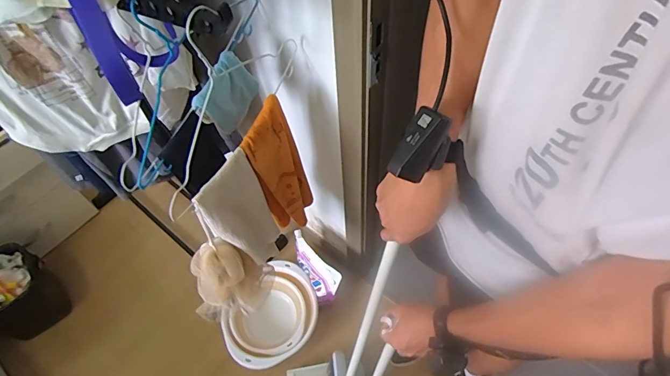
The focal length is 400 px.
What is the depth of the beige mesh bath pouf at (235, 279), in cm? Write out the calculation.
Edge pixels: (190, 270), (272, 270)
Real size ≈ 16.5 cm
Size in the image = 272 − 190 = 82 px
Distance = focal length × real size / size in the image = 400 × 16.5 / 82 = 80.5 cm
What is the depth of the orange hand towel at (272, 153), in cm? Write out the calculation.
Edge pixels: (257, 114), (302, 227)
Real size ≈ 26.5 cm
Size in the image = √((302 − 257)² + (227 − 114)²) = 122 px
Distance = focal length × real size / size in the image = 400 × 26.5 / 122 = 86.9 cm
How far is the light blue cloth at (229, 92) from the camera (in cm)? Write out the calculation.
Edge pixels: (241, 62), (205, 122)
Real size ≈ 13.0 cm
Size in the image = √((241 − 205)² + (122 − 62)²) = 70 px
Distance = focal length × real size / size in the image = 400 × 13.0 / 70 = 74.3 cm
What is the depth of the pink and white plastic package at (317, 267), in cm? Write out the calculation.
Edge pixels: (295, 230), (333, 298)
Real size ≈ 25.0 cm
Size in the image = √((333 − 295)² + (298 − 230)²) = 78 px
Distance = focal length × real size / size in the image = 400 × 25.0 / 78 = 128.2 cm
